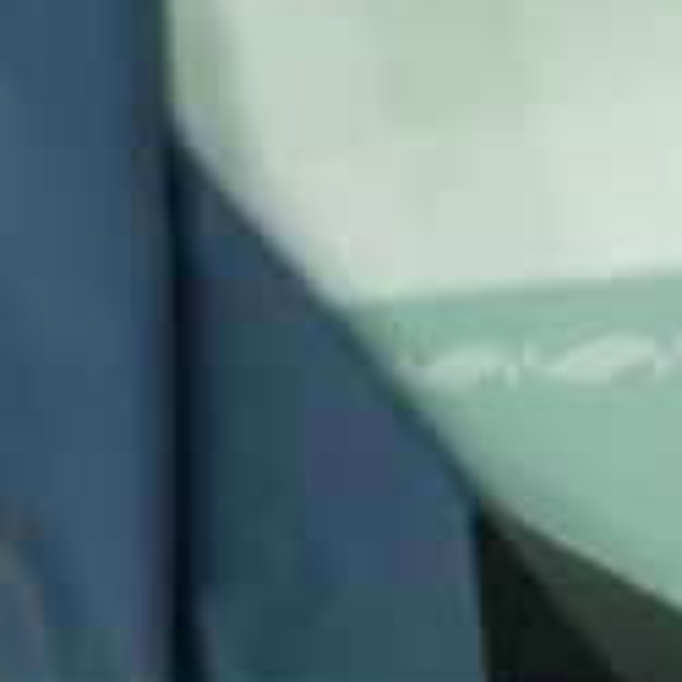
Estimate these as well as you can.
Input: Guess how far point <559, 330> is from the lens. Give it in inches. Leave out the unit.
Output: 11.5
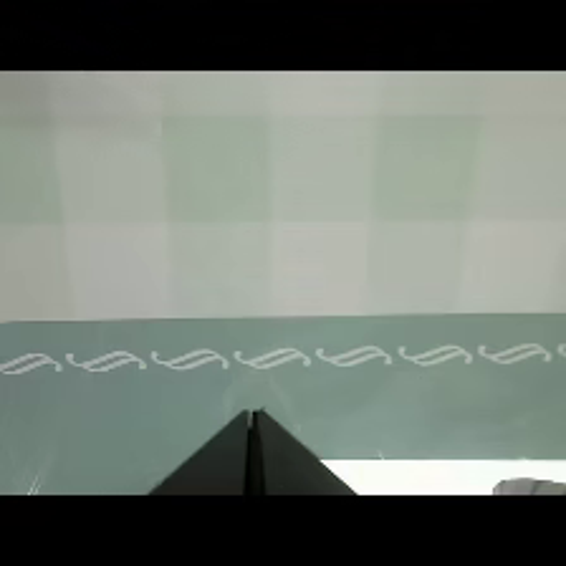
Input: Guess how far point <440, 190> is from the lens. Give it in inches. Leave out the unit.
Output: 9.4
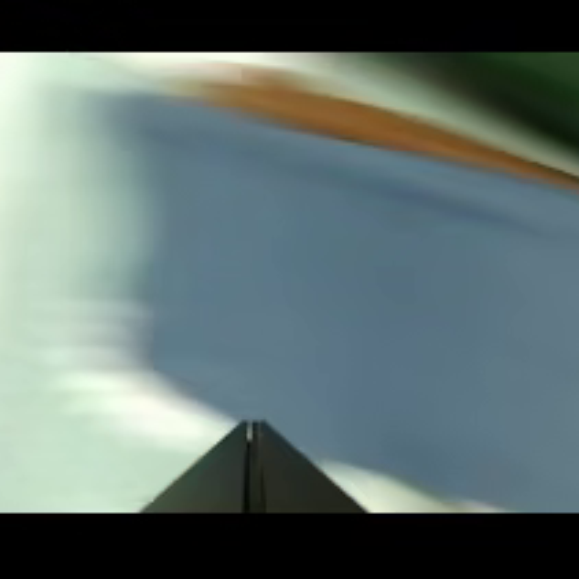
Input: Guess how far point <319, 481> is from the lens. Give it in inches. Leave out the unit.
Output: 5.8
